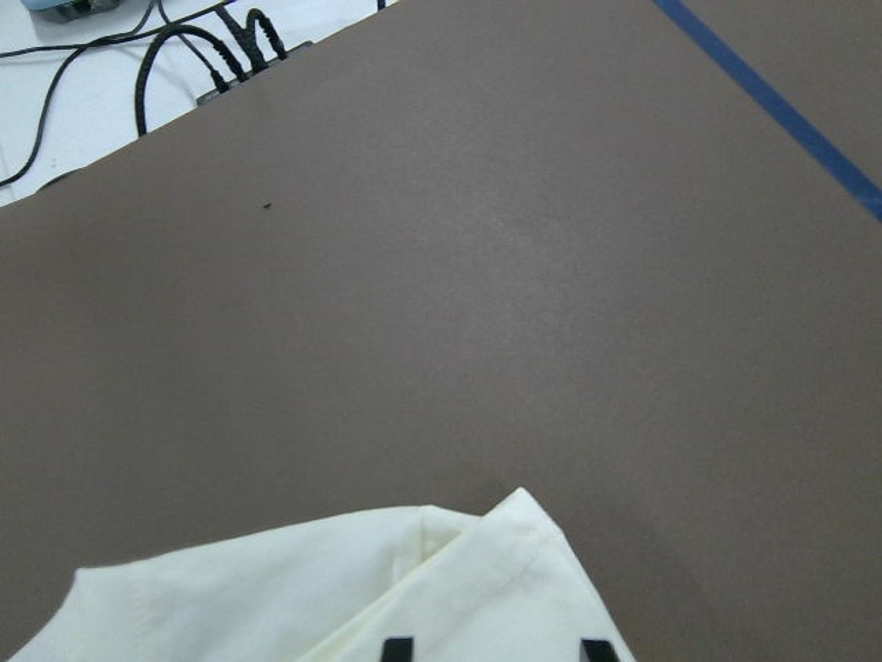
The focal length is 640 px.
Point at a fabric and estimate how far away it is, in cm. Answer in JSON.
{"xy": [491, 586], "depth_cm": 21.4}
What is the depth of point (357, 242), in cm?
28.4
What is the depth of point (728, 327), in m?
0.242
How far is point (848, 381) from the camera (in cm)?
22.8
